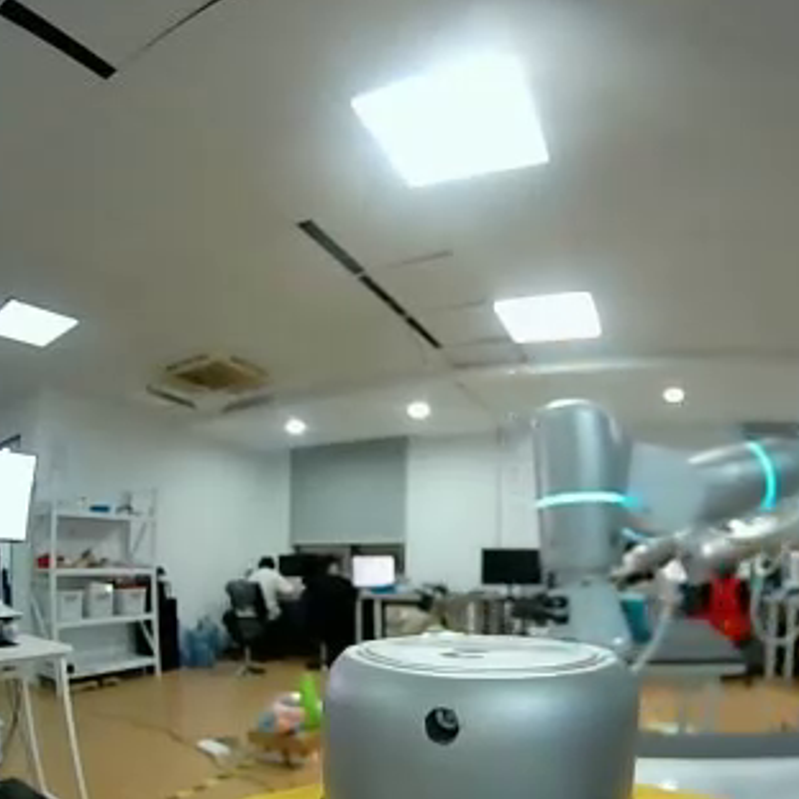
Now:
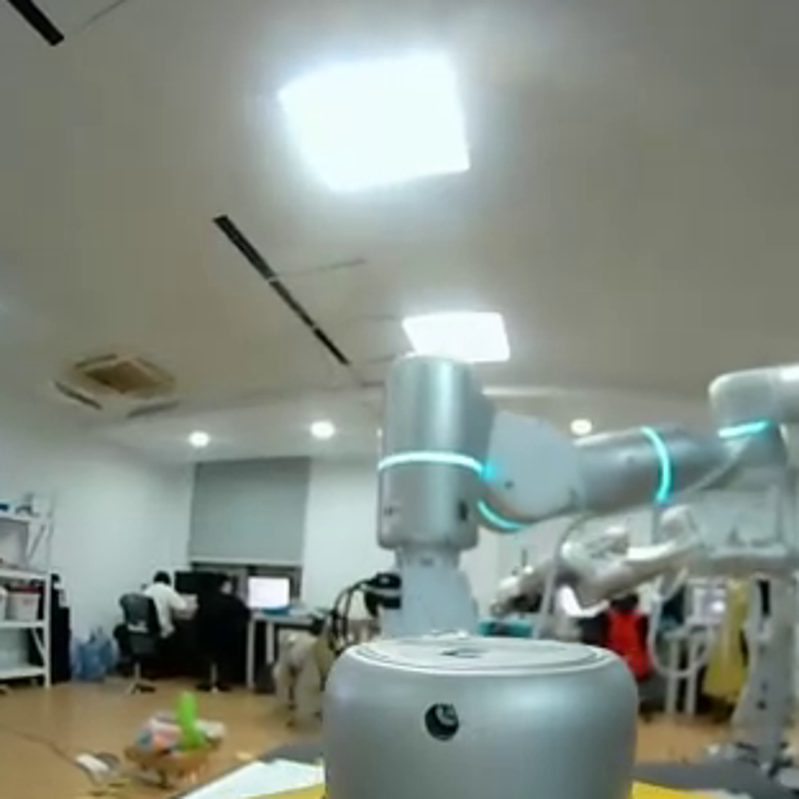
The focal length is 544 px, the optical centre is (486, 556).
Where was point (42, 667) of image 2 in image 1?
[151, 657]
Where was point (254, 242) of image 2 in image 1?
[340, 241]
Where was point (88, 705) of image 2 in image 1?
[199, 690]
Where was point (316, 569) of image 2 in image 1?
[419, 545]
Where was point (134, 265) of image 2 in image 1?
[220, 271]
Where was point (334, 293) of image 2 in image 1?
[423, 283]
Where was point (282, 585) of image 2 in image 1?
[387, 562]
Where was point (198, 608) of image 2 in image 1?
[305, 589]
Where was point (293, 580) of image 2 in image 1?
[397, 557]
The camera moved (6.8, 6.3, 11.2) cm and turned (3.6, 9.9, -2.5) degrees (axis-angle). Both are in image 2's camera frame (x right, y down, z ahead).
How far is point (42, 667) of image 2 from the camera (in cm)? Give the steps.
Same point in image 1: (151, 657)
Lens distortion: too large to triangulate
Depth by eye ≈ 346.3 cm
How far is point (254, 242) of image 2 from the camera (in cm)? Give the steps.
Same point in image 1: (340, 241)
Lens distortion: too large to triangulate
Depth by eye ≈ 214.5 cm
